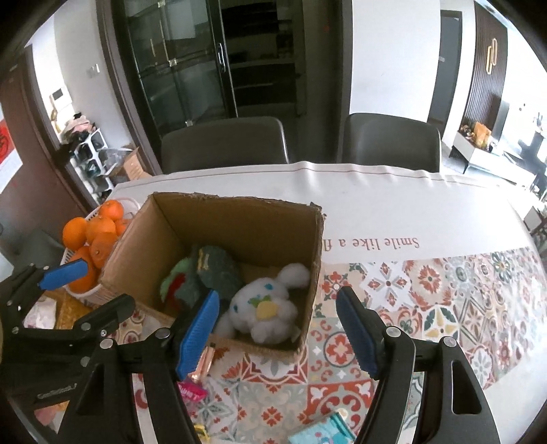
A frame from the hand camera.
In camera coordinates, pixel column 264, row 245 has a depth of twenty-eight centimetres.
From the viewpoint of this photo, pixel column 272, row 325 is twenty-two centimetres away.
The distance from the camera to pixel column 375, row 136 is fifty-two centimetres.
The photo places pixel column 343, row 205 at a depth of forty-two centimetres.
The nearer to the camera, of pixel column 434, row 163 and pixel column 357, row 69, is pixel column 434, row 163.
